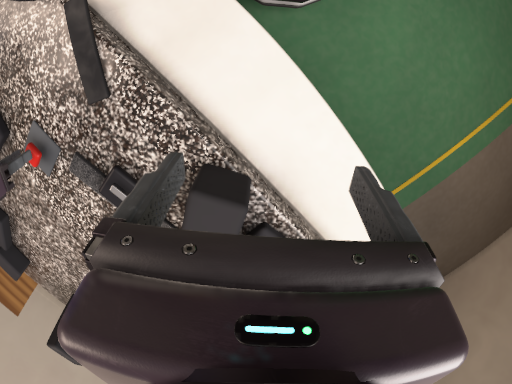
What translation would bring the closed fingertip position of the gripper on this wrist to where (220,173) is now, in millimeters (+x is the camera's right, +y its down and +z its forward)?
(-66, -17, 245)

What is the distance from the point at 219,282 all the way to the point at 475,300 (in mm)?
2460

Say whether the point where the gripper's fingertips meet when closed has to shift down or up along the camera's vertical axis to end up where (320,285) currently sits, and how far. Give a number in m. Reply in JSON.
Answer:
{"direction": "down", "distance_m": 0.038}

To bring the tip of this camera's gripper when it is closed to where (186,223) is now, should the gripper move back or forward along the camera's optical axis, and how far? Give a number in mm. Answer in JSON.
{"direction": "forward", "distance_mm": 212}

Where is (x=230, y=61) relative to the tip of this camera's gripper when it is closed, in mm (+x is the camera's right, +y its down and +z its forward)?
(-50, -201, 217)

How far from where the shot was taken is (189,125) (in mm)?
396

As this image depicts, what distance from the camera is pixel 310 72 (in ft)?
3.436

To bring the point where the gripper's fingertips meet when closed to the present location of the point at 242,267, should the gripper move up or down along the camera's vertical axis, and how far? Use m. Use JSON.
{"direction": "down", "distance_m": 0.034}

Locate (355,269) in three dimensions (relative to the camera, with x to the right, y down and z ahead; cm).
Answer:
(2.9, 2.2, 6.8)

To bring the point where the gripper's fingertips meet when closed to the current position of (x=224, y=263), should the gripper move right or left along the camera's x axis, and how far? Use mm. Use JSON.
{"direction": "left", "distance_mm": 17}

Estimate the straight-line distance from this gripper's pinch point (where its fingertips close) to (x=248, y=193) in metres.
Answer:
0.228

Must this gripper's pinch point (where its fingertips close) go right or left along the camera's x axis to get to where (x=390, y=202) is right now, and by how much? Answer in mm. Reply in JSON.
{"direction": "right", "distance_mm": 62}

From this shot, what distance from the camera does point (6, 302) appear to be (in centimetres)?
63.4

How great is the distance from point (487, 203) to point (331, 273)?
2.177 m

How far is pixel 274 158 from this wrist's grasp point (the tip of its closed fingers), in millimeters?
315

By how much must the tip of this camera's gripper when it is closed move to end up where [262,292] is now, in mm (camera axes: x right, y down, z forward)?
(-7, 38, -102)

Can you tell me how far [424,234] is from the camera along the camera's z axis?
5.064 feet

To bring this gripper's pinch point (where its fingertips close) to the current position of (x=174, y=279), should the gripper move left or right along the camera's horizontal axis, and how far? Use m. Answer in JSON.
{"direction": "left", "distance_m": 0.030}

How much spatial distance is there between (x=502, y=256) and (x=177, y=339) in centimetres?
263.8

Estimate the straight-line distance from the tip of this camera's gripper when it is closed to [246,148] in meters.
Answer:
0.310
